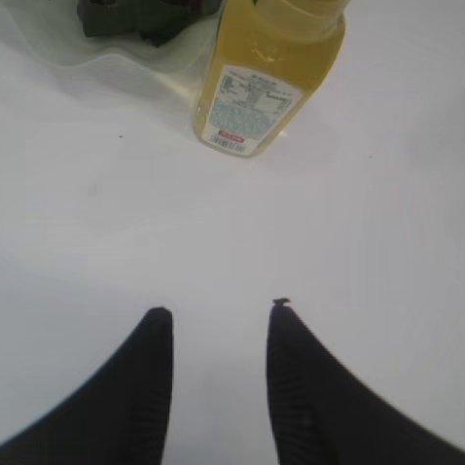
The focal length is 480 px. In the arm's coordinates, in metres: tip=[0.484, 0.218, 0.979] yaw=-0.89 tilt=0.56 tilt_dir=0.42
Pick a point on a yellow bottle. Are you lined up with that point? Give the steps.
Yellow bottle: at (277, 44)
Going straight down, the gripper lands at: (165, 313)
Gap right in the picture ≈ 0.038 m
Gap up in the picture ≈ 0.125 m
Picture right, in the arm's axes = (cos(yaw), sin(yaw)) = (cos(-0.89), sin(-0.89)) = (0.629, -0.777)
Picture up, in the arm's axes = (-sin(yaw), cos(yaw)) = (0.777, 0.629)
Move = gap right × picture right + gap up × picture up = 0.038 × (0.629, -0.777) + 0.125 × (0.777, 0.629) = (0.121, 0.049) m
New position = tip + move = (0.484, 0.218) + (0.121, 0.049) = (0.605, 0.267) m
Distance to move = √(0.121² + 0.049²) = 0.131 m
Lined up (within 0.02 m)? 0.131 ≥ 0.02, so no
